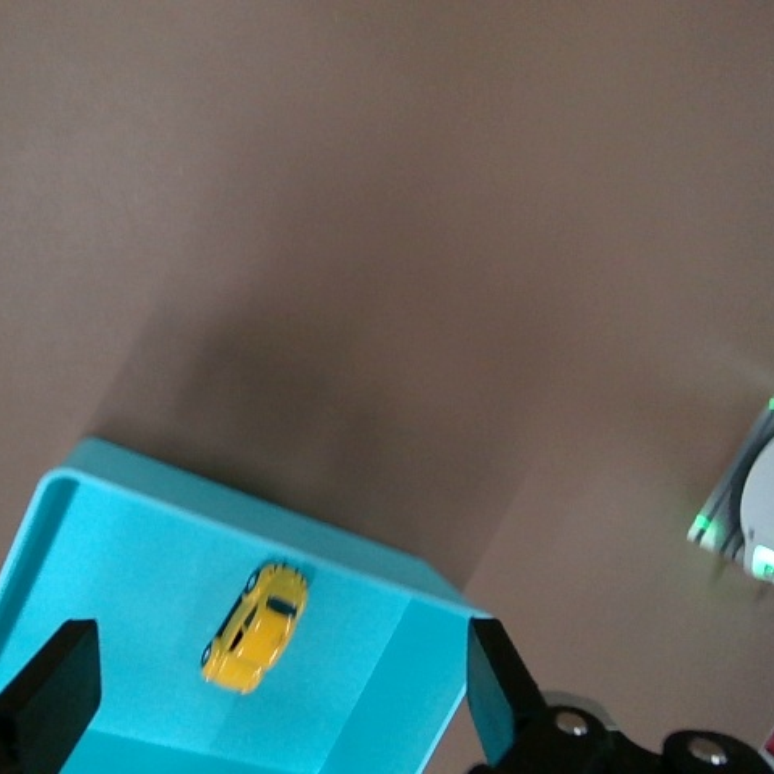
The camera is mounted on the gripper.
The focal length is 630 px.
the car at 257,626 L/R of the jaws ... left
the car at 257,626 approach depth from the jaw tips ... 29 cm
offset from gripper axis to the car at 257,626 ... left: 4 cm, then down: 14 cm
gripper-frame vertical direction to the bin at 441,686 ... down
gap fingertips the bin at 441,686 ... 35 cm
